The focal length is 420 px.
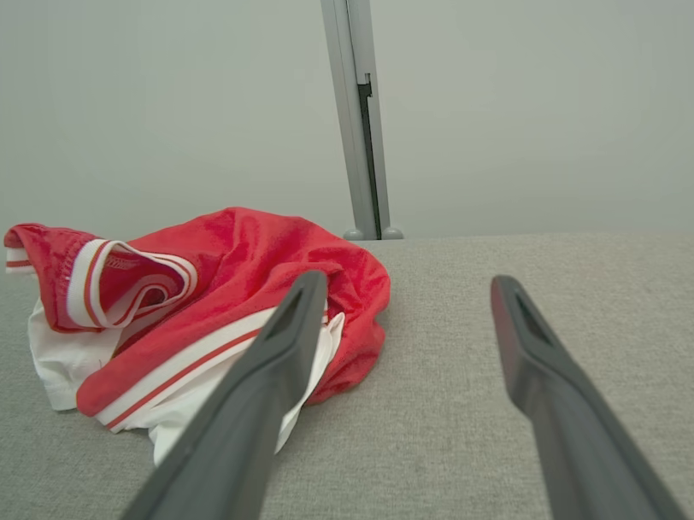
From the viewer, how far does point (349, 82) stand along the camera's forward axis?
25.64 inches

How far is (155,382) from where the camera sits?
0.828 ft

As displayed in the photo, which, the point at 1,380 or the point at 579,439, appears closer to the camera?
the point at 579,439

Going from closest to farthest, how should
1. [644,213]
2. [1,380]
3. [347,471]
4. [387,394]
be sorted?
[347,471], [387,394], [1,380], [644,213]

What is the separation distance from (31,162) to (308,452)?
0.860 meters

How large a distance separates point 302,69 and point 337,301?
0.490 m

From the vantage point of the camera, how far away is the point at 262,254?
0.990 ft

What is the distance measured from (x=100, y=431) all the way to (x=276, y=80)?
55.4 centimetres

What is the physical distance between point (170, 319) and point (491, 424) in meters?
0.197

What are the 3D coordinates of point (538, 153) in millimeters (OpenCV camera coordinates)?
(304, -173, 634)

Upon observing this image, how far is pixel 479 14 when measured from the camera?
561 millimetres

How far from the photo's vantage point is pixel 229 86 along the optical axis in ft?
2.259

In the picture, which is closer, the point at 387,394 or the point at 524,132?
the point at 387,394

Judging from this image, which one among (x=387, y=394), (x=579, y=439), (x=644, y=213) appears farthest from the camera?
(x=644, y=213)

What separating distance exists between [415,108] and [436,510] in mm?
581

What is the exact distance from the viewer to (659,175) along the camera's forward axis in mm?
604

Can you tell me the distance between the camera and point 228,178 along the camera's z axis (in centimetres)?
76.7

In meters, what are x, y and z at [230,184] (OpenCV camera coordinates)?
(-0.201, -0.134, 0.772)

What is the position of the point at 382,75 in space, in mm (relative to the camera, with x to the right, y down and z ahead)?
(54, -280, 632)

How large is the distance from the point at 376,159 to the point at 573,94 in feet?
1.056

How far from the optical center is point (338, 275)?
0.294 meters

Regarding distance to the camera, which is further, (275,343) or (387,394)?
(387,394)

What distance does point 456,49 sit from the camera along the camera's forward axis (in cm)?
59.0
